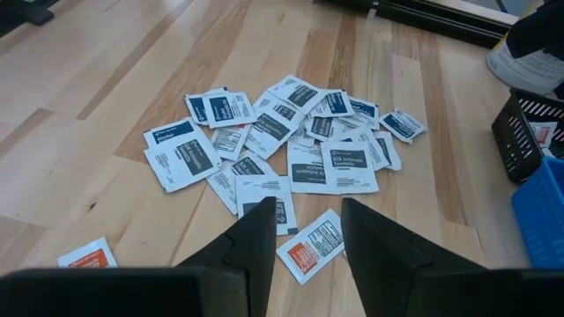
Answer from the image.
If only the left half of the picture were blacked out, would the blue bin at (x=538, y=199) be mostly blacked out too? No.
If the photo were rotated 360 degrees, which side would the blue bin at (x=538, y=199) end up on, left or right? Right.
